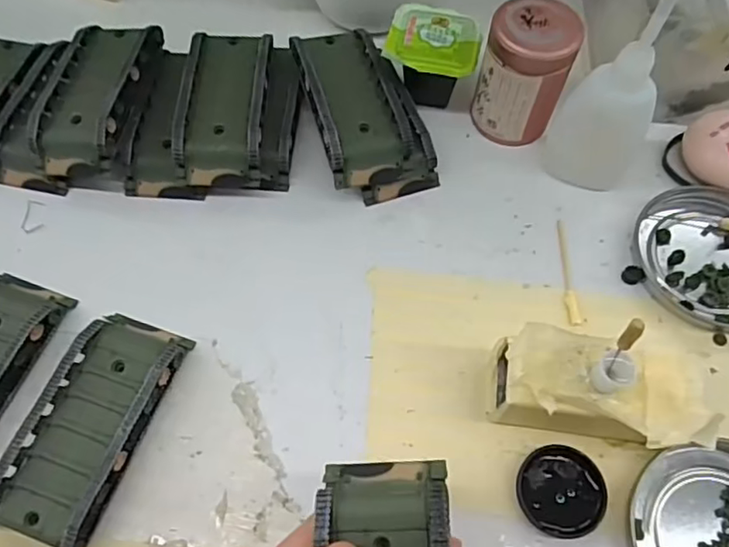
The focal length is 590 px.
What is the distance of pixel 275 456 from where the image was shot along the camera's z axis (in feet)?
0.839

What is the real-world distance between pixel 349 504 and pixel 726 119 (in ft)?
0.921

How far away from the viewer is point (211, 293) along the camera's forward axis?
0.294 metres

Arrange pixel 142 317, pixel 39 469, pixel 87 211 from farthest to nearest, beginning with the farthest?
pixel 87 211, pixel 142 317, pixel 39 469

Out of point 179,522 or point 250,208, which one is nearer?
point 179,522

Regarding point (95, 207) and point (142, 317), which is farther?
point (95, 207)

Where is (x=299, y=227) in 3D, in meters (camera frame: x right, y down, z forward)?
(-0.034, -0.024, 0.312)

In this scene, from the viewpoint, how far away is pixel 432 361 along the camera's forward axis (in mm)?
276

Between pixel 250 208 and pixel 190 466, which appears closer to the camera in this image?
pixel 190 466

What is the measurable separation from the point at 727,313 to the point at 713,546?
0.109m

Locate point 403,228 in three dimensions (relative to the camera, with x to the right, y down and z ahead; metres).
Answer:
(0.020, -0.024, 0.310)

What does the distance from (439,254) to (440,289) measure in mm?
20

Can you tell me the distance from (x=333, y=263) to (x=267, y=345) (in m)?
0.053

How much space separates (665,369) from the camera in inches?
9.55

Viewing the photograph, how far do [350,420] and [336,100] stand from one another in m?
0.164

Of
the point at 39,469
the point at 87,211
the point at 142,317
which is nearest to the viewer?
the point at 39,469

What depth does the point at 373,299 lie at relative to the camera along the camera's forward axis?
29.1 centimetres

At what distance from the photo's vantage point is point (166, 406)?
0.868 feet

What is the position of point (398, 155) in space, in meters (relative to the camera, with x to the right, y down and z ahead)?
(0.018, -0.061, 0.307)

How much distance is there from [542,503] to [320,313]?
0.129 m

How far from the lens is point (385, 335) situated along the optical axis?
11.11 inches

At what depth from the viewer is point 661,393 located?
0.778ft

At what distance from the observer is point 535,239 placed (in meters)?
0.308
